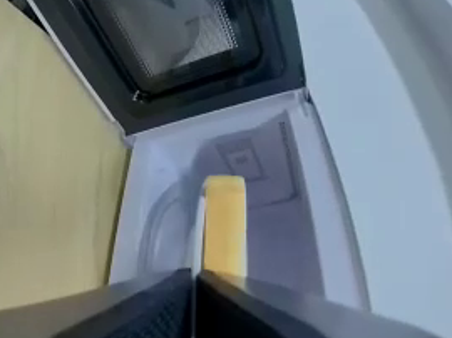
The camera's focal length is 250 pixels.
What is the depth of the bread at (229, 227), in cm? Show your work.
Physical size: about 2.2 cm
Edges: (203, 227), (246, 227)
Size in pixels = 246 - 203 = 43 px
Distance from the camera = focal length * physical size / size in pixels = 250 * 2.2 / 43 = 12.8 cm
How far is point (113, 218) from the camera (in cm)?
30.1
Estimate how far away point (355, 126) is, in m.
0.603
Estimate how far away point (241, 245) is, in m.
0.120
